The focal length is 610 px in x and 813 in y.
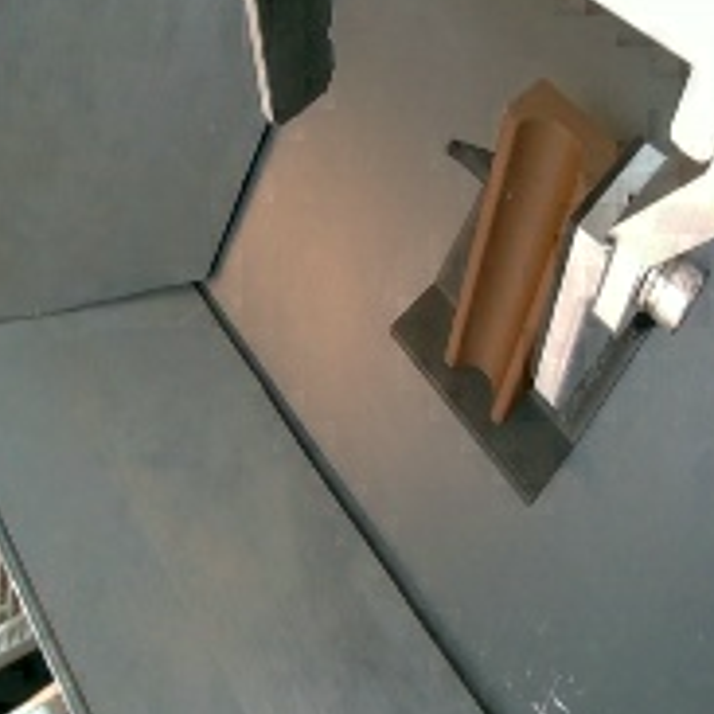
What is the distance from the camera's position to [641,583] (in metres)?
0.353

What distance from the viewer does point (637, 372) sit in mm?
343

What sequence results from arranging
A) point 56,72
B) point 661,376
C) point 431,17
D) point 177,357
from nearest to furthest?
1. point 661,376
2. point 431,17
3. point 56,72
4. point 177,357

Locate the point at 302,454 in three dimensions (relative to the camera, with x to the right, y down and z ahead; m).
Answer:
(-0.042, 0.057, 0.480)

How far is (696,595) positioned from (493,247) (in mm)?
190

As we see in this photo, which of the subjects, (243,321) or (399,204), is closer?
(399,204)

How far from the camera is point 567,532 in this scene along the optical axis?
376mm

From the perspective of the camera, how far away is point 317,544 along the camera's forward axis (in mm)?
455

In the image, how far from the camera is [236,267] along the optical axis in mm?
516

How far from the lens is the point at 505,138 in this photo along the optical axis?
262mm

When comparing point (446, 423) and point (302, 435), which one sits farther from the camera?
point (302, 435)

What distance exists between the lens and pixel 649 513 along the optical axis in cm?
34.7

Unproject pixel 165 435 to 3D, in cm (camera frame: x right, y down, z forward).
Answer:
(-15.1, 4.6, 49.3)

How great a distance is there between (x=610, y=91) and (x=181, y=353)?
36.1 centimetres

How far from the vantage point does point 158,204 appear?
0.499 m

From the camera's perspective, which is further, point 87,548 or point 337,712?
point 87,548

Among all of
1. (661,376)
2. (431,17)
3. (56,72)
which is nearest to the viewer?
(661,376)

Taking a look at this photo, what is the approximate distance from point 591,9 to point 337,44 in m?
0.180

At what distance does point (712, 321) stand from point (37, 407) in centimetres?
49.4

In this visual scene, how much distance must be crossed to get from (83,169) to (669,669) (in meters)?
0.487

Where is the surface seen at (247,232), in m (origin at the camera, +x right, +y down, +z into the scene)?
(-0.089, -0.077, 0.504)

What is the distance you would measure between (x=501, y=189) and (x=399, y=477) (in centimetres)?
20.8

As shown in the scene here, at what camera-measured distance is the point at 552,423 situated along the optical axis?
36.7 cm
